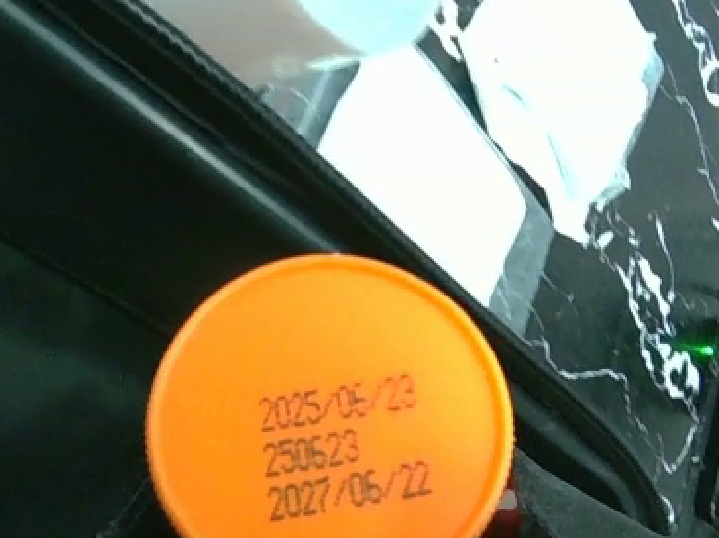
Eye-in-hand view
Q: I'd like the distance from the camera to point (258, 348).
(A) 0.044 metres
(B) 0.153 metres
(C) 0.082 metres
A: (C) 0.082 metres
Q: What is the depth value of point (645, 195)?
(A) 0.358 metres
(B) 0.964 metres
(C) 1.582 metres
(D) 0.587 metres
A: (A) 0.358 metres
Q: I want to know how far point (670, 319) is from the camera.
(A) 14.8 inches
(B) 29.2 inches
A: (A) 14.8 inches
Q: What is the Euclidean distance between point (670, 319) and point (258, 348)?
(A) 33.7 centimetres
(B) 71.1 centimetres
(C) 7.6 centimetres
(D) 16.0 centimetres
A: (A) 33.7 centimetres
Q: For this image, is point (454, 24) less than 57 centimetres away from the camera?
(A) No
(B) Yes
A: (B) Yes
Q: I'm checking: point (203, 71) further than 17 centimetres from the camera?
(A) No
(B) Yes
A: (A) No
